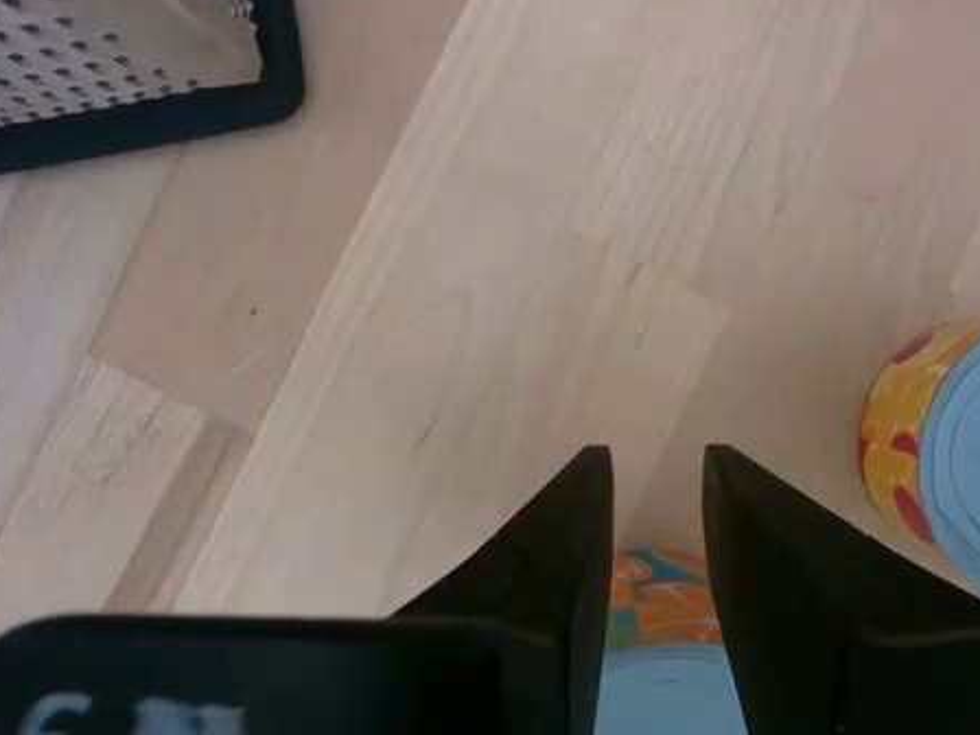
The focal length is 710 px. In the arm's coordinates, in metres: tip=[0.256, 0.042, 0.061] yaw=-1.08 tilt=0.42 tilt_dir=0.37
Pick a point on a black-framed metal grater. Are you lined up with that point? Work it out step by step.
Black-framed metal grater: pixel (79, 36)
Spot straight below the gripper: (615, 442)
Error right in the image: about -0.105 m
Error up in the image: about 0.080 m
Image right, in the arm's axes = (cos(yaw), sin(yaw)) = (cos(-1.08), sin(-1.08)) = (0.471, -0.882)
Image up, in the arm's axes = (-sin(yaw), cos(yaw)) = (0.882, 0.471)
Move = error right * image right + error up * image up = -0.105 * (0.471, -0.882) + 0.080 * (0.882, 0.471) = (0.021, 0.130) m
Target = tip + move = (0.256, 0.042) + (0.021, 0.130) = (0.277, 0.172) m
Distance to move = sqrt(0.021^2 + 0.130^2) = 0.132 m
Lined up (within 0.02 m)? 0.132 >= 0.02, so no
